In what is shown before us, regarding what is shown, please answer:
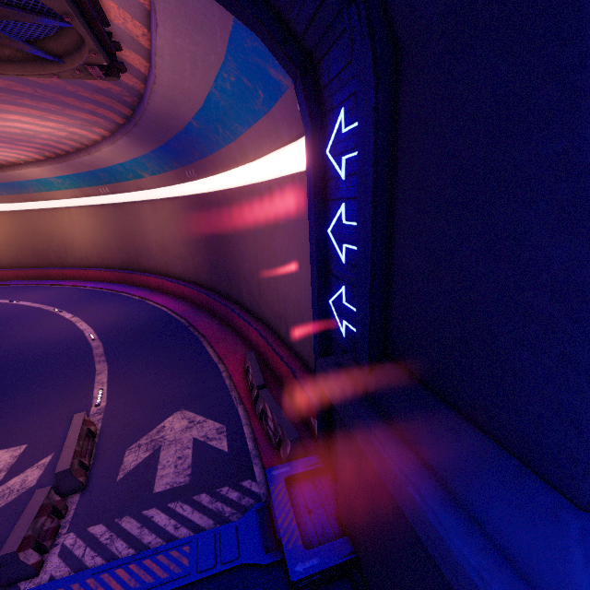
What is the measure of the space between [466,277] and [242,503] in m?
7.46

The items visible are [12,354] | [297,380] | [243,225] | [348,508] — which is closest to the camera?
[348,508]

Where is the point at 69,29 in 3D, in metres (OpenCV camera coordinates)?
(-5.78, -6.82, 7.57)

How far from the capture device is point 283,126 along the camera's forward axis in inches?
301

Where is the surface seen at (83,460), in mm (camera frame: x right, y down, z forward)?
(-5956, 4658, 8305)

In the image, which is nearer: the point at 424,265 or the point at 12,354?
the point at 424,265

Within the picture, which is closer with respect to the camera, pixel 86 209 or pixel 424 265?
pixel 424 265

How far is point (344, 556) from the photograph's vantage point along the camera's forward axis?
5.65 metres

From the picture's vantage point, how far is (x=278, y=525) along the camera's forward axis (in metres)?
6.27

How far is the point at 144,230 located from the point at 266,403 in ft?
73.7

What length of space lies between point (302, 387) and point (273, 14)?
8683 millimetres

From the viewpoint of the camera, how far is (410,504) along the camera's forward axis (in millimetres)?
3027

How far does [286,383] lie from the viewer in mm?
11047

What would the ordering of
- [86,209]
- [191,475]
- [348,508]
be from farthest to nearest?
[86,209], [191,475], [348,508]

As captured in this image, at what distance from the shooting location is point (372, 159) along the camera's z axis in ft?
11.8

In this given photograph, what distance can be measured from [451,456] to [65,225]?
3908cm

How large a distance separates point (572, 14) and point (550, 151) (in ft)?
2.53

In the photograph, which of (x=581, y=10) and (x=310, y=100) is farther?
(x=310, y=100)

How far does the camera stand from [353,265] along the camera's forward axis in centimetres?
496

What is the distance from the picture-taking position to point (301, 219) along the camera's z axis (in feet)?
28.5

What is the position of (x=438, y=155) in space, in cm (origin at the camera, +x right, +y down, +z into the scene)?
(144, -141, 297)

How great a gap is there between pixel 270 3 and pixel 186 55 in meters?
4.35

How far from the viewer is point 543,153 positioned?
2.07 meters
